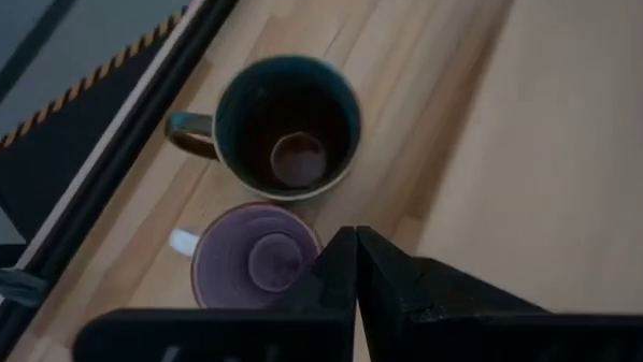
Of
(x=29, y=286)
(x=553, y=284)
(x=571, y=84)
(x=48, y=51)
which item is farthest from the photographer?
(x=48, y=51)

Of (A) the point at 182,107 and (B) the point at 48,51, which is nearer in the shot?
(A) the point at 182,107

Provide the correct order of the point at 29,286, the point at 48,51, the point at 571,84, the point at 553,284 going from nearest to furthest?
1. the point at 553,284
2. the point at 571,84
3. the point at 29,286
4. the point at 48,51

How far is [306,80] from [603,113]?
186 mm

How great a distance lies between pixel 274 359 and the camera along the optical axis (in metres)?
0.035

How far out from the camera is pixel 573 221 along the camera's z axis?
18.0 cm

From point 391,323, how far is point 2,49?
5.605ft

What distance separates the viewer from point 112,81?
1.207 metres

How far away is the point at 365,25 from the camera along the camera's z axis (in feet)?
1.176

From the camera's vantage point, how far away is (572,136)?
0.188 meters

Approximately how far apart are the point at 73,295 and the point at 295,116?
253 millimetres

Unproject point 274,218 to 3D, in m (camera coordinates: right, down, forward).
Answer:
(-0.031, 0.025, 0.231)

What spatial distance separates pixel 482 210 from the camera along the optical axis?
0.593 feet

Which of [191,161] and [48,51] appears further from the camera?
[48,51]

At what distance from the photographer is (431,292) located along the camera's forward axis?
0.065m

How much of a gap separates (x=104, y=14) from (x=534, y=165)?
5.031ft

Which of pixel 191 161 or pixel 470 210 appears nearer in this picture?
pixel 470 210

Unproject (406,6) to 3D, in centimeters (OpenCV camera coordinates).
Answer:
(8.9, -18.2, 36.2)

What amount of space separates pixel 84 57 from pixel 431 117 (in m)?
1.364

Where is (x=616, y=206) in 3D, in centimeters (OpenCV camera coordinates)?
(15.8, 1.4, 18.1)

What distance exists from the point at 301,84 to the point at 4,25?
156.9cm

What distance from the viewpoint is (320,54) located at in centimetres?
35.2

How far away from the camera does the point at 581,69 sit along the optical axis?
196 mm
